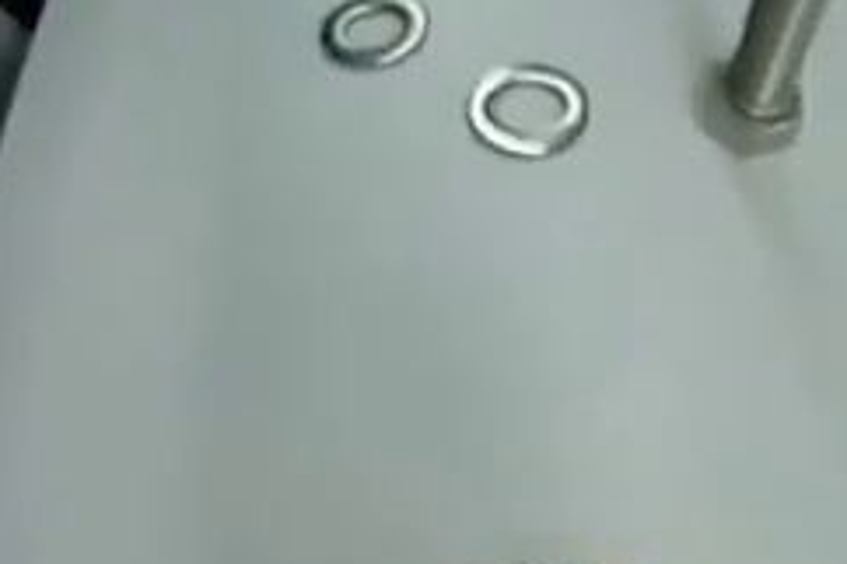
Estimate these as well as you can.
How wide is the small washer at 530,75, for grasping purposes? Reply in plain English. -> Just about 35 millimeters.
